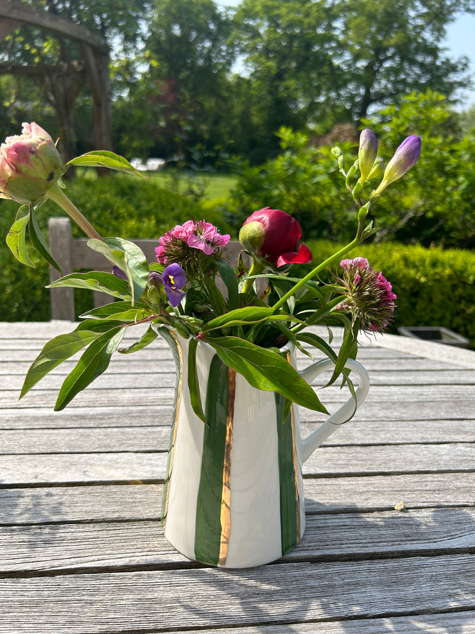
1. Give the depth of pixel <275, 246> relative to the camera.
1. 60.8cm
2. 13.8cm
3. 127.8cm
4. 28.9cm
1. 60.8cm
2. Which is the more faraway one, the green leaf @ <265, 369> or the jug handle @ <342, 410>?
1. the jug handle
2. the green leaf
1. the jug handle
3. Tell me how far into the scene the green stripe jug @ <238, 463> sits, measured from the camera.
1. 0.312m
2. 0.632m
2. 0.632m
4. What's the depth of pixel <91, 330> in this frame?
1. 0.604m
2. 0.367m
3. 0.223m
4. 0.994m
1. 0.604m
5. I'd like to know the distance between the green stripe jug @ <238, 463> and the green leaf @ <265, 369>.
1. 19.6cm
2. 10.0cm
2. 10.0cm
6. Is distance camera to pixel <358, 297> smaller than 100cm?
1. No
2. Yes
2. Yes
